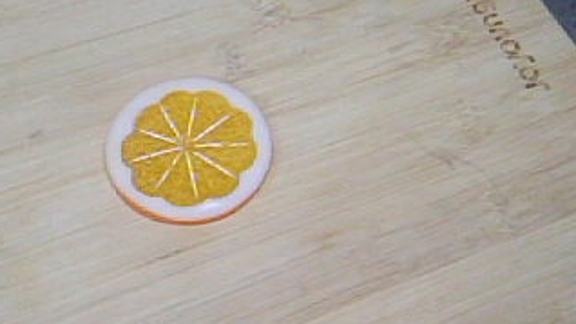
Question: Before I do anything, I need to know how wide the orange @ (191, 151) is. I need it in m.
Answer: That'd be about 0.056m.

Question: How far off is the orange @ (191, 151) from whoever took this picture, in m?
Answer: It's about 0.306m away.

